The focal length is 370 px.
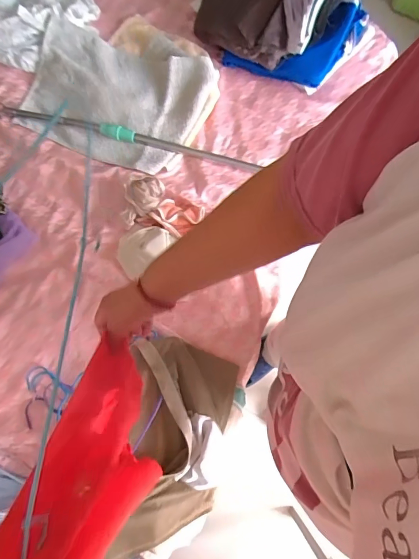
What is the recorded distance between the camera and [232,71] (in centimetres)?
103.4

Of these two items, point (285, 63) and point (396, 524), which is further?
point (285, 63)

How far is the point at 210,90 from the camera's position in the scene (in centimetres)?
96.2

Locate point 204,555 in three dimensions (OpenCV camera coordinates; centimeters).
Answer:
(-1.7, 87.5, 115.2)

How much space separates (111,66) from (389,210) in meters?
1.030

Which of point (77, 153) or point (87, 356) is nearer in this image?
point (87, 356)

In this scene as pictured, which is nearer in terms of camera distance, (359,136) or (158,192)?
(359,136)

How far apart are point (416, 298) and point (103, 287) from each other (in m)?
0.778

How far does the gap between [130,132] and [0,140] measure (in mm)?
343

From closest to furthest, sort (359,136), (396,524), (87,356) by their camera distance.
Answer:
(396,524)
(359,136)
(87,356)

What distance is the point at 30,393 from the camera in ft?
2.687

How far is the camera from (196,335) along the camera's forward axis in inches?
33.22

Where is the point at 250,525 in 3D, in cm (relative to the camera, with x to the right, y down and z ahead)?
(13.0, 78.9, 116.6)

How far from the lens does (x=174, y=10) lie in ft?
3.612

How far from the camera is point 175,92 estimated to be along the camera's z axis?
38.25 inches

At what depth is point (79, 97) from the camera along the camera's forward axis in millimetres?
963

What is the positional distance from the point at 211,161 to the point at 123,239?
298mm

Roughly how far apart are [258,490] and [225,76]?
49.77 inches

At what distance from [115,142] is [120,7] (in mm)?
484

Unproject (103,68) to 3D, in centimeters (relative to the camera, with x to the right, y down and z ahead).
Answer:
(-28.1, -55.8, 100.3)

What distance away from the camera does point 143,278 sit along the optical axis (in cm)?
44.6

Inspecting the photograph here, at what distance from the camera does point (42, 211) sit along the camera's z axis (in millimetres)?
921

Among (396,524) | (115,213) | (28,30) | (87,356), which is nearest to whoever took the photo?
(396,524)
